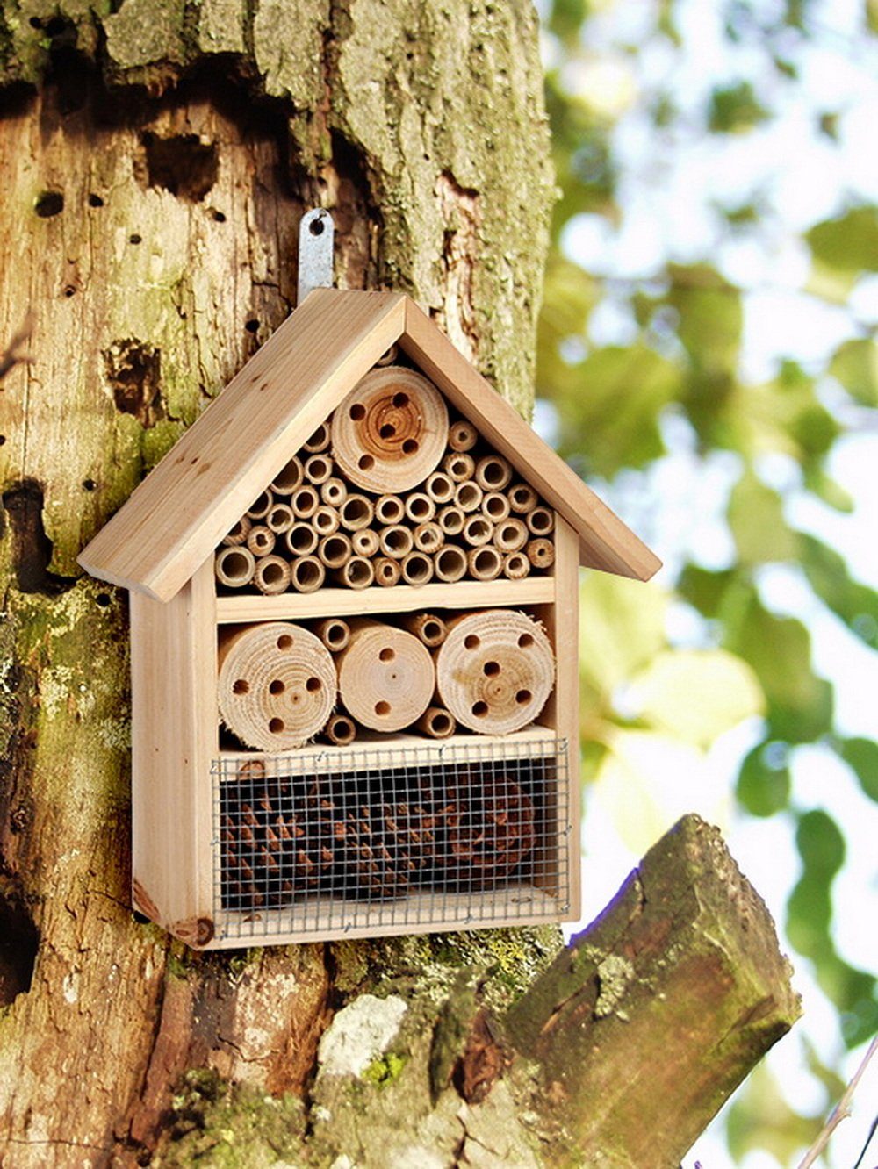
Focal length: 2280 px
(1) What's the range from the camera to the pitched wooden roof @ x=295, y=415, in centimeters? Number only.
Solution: 90
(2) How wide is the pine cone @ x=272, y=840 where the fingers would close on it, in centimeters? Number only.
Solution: 5
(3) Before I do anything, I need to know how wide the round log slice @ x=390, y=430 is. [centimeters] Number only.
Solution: 5
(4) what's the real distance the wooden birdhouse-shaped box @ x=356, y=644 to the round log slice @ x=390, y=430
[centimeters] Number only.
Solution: 9
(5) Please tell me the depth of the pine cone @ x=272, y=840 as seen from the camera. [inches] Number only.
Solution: 37
